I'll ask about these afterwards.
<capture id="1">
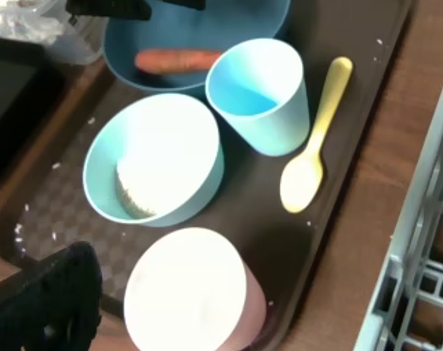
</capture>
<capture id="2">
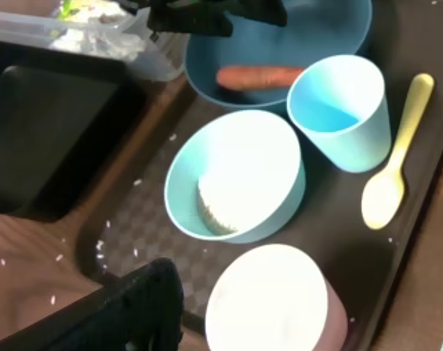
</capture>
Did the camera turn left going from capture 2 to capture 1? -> No.
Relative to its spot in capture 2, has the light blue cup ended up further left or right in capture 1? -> Left.
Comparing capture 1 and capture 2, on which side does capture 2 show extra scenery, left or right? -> Left.
